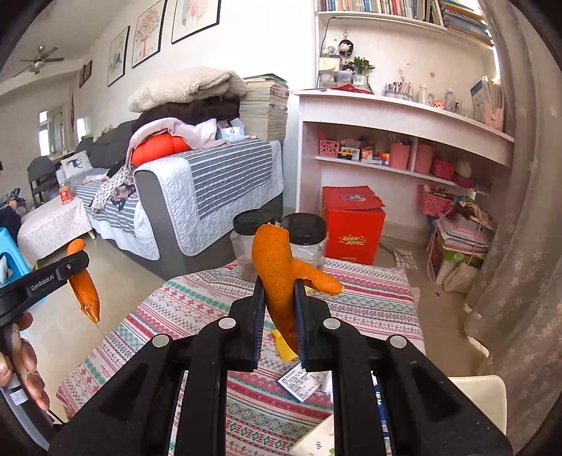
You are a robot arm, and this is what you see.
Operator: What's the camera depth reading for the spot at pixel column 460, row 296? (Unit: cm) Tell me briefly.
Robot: Somewhere near 71.1 cm.
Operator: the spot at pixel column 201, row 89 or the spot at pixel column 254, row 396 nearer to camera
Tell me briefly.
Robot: Going with the spot at pixel column 254, row 396.
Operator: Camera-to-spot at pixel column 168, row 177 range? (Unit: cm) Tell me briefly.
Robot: Somewhere near 53.3 cm.
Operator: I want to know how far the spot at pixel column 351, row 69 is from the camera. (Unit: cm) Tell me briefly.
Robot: 85.6 cm, roughly.
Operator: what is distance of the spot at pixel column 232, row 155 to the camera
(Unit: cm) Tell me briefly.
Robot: Looks like 75.9 cm.
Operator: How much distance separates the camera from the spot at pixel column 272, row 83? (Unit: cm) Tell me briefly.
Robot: Estimated at 84.9 cm.
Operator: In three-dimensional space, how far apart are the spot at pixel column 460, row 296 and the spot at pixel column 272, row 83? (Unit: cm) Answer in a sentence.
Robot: It's about 133.4 cm.
